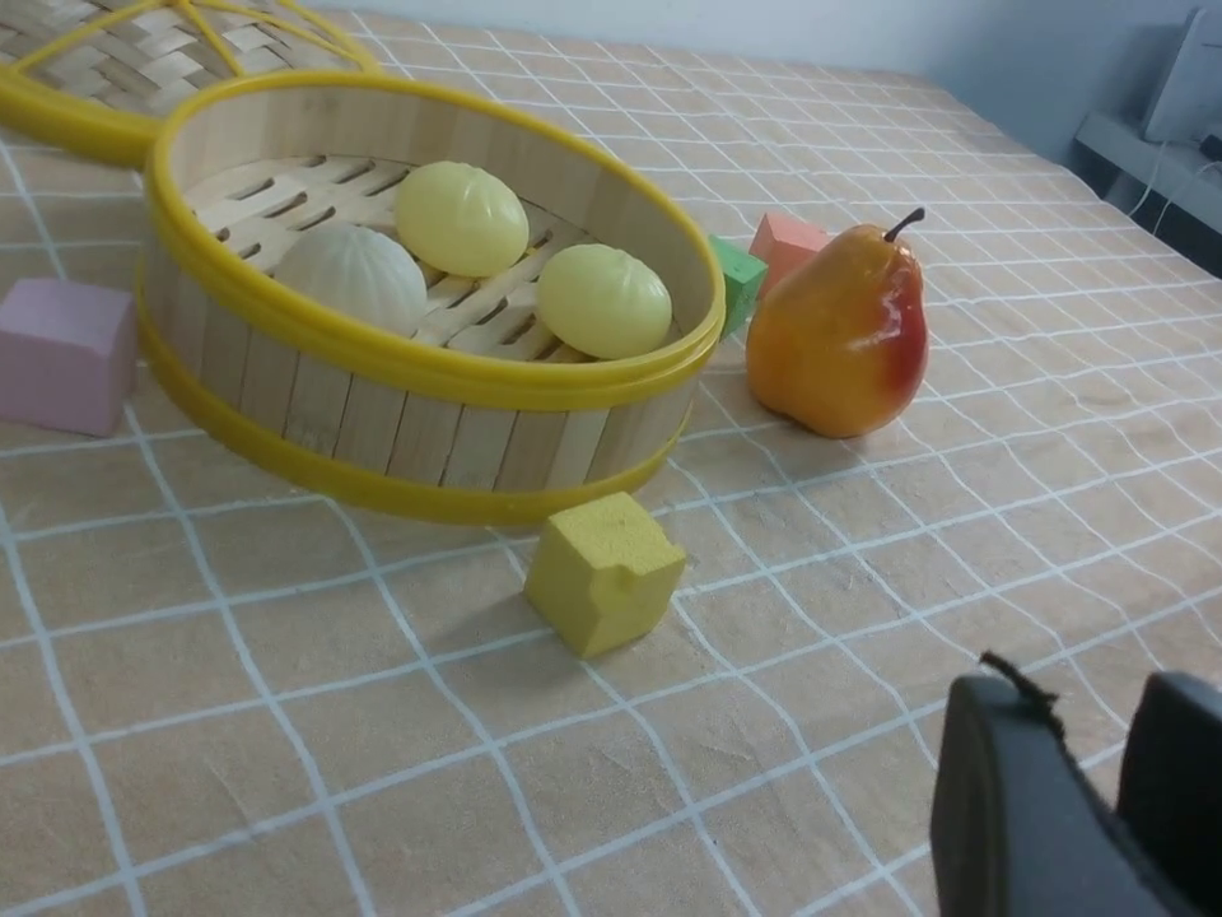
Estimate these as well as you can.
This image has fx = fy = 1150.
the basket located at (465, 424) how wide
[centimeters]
19.1 cm or so.
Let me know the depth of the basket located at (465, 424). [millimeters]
It's about 374 mm away.
